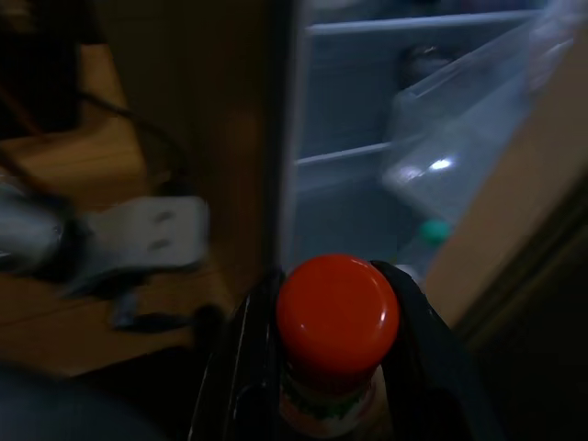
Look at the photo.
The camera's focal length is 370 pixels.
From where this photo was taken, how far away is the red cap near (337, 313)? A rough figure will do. Depth: 0.08 metres.
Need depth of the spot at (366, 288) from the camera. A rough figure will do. It's 0.08 metres away.
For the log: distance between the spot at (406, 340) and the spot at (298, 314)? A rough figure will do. Somewhere around 0.02 metres.
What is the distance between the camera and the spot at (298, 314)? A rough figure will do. It's 0.08 metres away.
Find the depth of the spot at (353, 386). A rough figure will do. Looks like 0.08 metres.
